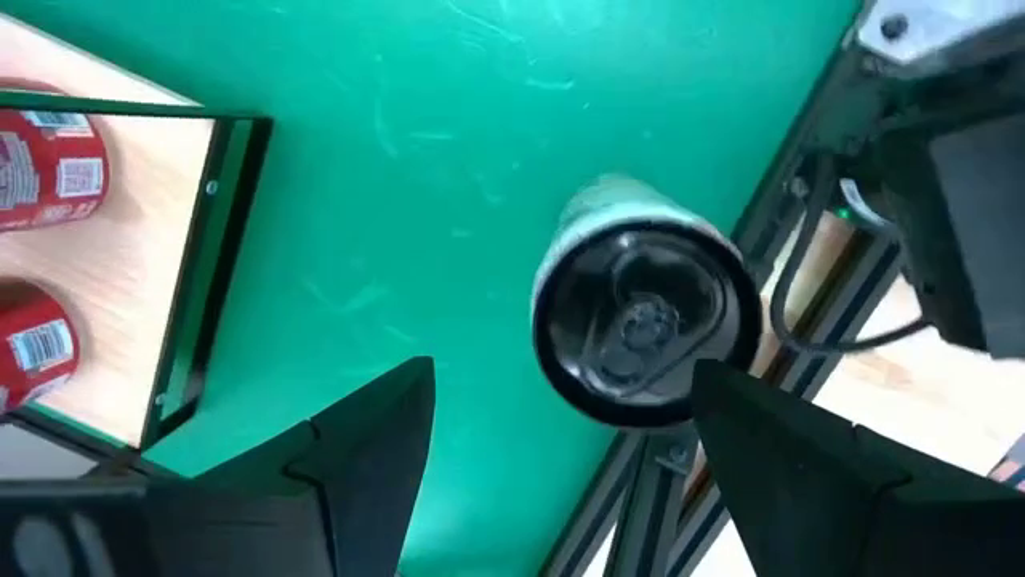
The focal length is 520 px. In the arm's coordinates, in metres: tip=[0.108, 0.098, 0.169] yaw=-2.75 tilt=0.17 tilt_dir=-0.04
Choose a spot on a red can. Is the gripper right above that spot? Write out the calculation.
Red can: at (40, 347)
Going straight down, the gripper lands at: (584, 237)
Offset right in the image ~ -0.272 m
Offset up in the image ~ -0.054 m
Image right, in the arm's axes = (cos(yaw), sin(yaw)) = (cos(-2.75), sin(-2.75)) = (-0.924, -0.382)
Image up, in the arm's axes = (-sin(yaw), cos(yaw)) = (0.382, -0.924)
Move = offset right * image right + offset up * image up = -0.272 * (-0.924, -0.382) + (-0.054) * (0.382, -0.924) = (0.231, 0.154) m
Target = tip + move = (0.108, 0.098) + (0.231, 0.154) = (0.339, 0.252) m
Length of the move = sqrt(0.231**2 + 0.154**2) = 0.278 m
Lined up (within 0.02 m)? 0.278 >= 0.02, so no
